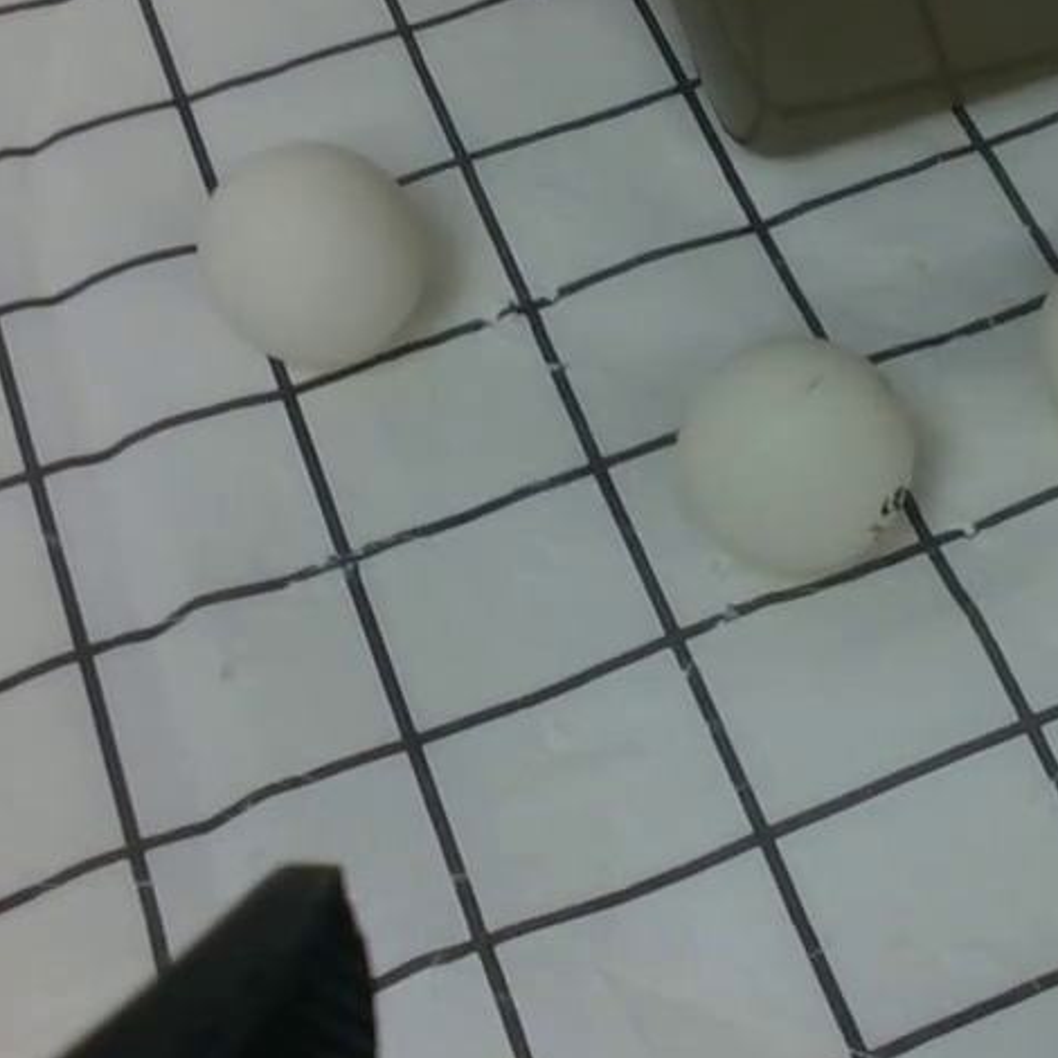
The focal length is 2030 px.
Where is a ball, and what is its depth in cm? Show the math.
Location: (314, 253)
Opposite edges: (237, 169), (388, 339)
Apparent size = √((388 − 237)² + (339 − 169)²) = 227 px
Physical size ≈ 4.0 cm
Distance from the camera = focal length × physical size ÷ apparent size = 2030 × 4.0 ÷ 227 = 35.8 cm
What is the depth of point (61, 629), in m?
0.36
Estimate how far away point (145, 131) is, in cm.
41.7
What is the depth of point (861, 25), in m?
0.36
